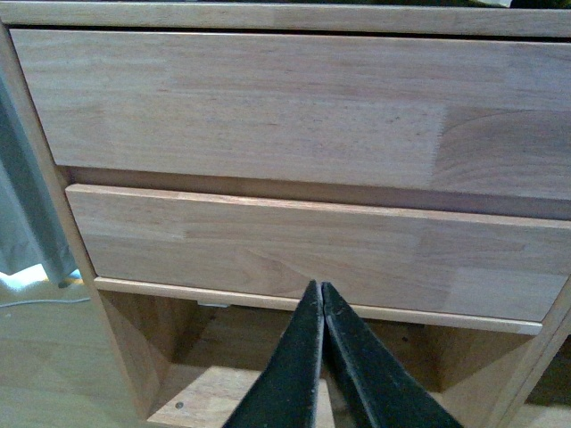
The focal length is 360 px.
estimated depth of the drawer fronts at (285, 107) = 31.0 centimeters
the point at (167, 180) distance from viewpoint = 37.7 centimeters
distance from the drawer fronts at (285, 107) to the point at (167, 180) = 15.4 centimeters
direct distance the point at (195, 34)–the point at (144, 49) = 4.8 centimeters
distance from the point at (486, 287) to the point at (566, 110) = 19.5 centimeters
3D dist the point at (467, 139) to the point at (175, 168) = 27.3 centimeters
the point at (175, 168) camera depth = 35.8 centimeters
